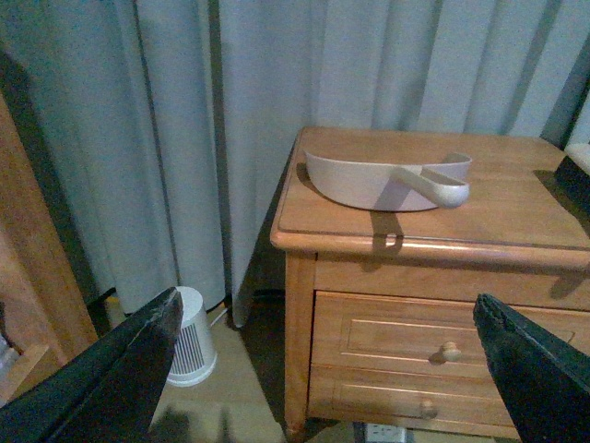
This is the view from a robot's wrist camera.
Measured left/right from the fingertips, the cream plastic dustpan sits 3.6 inches to the right.
Along the gripper's pointing direction, the cream plastic dustpan lies ahead of the fingertips by 12.4 inches.
